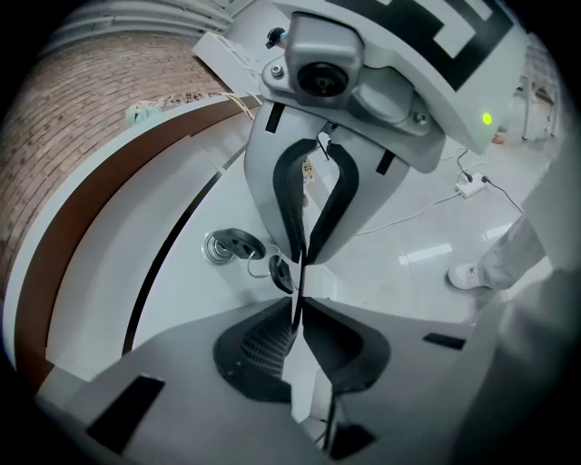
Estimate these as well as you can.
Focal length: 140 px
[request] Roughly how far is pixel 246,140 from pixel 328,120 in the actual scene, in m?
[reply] 0.314
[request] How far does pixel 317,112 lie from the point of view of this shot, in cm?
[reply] 7.6
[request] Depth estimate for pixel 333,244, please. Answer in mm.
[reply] 120
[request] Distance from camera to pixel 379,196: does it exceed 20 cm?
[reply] nope
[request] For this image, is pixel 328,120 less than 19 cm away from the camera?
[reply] yep
